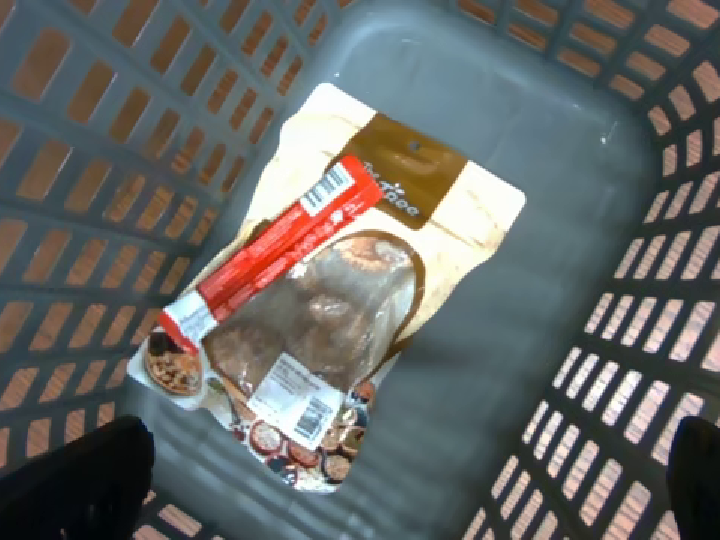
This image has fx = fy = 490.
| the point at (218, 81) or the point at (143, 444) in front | the point at (143, 444) |
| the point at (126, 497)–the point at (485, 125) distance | 11.3 inches |
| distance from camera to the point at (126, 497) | 3.6 inches |
